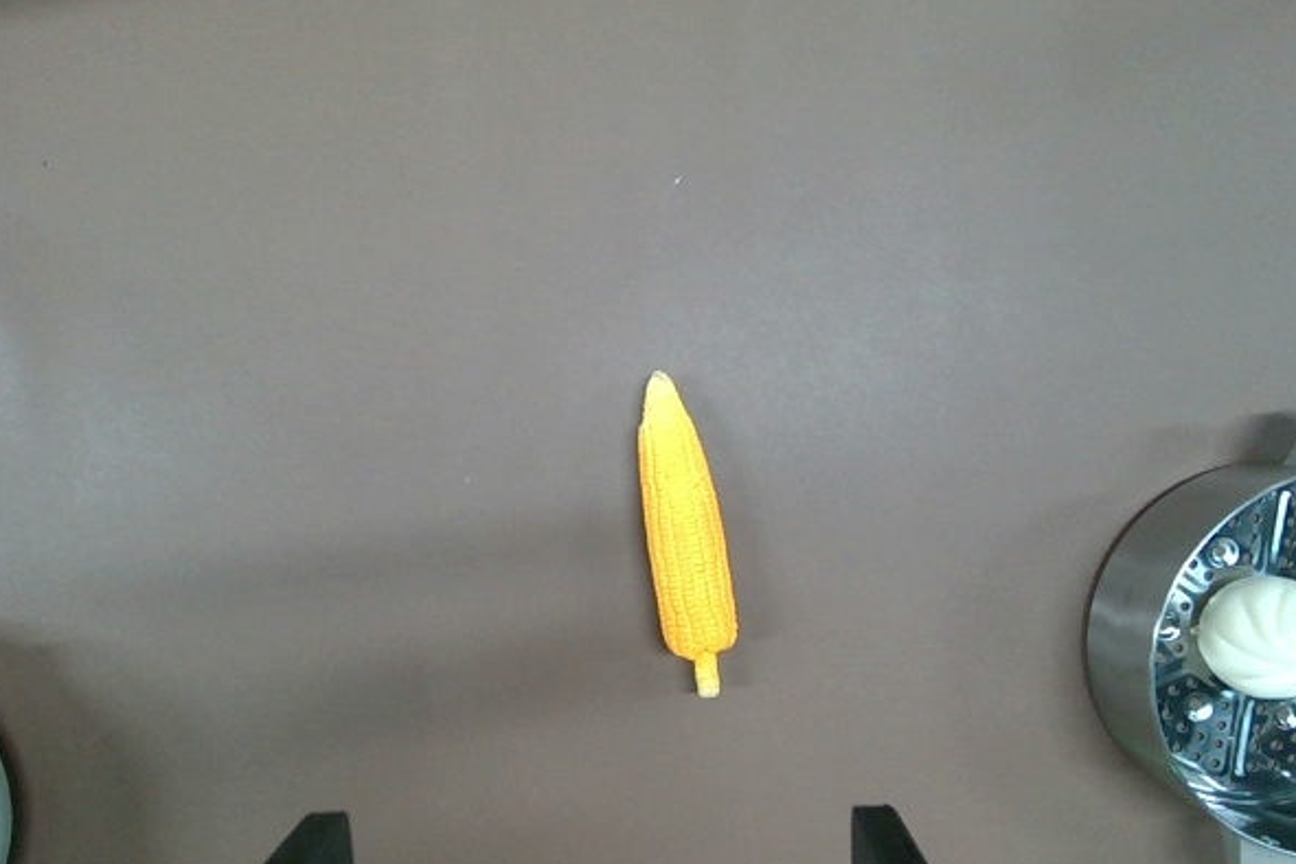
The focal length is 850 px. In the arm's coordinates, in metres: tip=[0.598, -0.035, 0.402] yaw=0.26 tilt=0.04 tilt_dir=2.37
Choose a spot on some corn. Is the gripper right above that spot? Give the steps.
Corn: pixel (687, 549)
Where the gripper would land: (651, 559)
Gap right in the image ≈ 0.022 m
Gap up in the image ≈ 0.006 m
Image right, in the arm's axes = (cos(yaw), sin(yaw)) = (cos(0.26), sin(0.26)) = (0.966, 0.257)
Image up, in the arm's axes = (-sin(yaw), cos(yaw)) = (-0.257, 0.966)
Move = gap right × image right + gap up × image up = 0.022 × (0.966, 0.257) + 0.006 × (-0.257, 0.966) = (0.020, 0.011) m
Goal = tip + move = (0.598, -0.035) + (0.020, 0.011) = (0.618, -0.024) m
Length of the move = √(0.020² + 0.011²) = 0.023 m
Lined up (within 0.02 m)? 0.023 ≥ 0.02, so no
